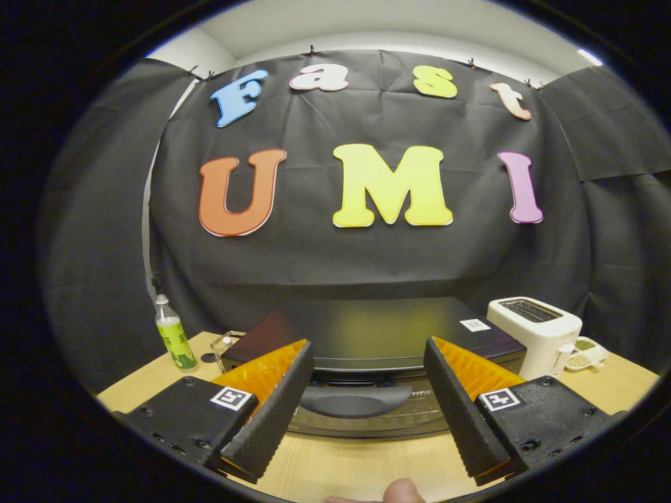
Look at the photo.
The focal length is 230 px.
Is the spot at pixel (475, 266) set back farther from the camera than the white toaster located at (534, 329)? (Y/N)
Y
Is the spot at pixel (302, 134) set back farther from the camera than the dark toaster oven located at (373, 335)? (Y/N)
Y
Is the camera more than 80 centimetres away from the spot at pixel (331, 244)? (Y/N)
N
